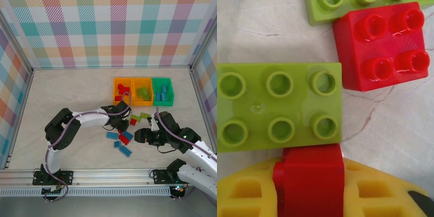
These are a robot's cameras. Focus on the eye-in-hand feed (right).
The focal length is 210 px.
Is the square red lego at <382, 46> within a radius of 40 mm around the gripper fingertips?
No.
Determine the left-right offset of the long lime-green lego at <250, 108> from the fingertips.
My estimate is 2.1 cm to the left.
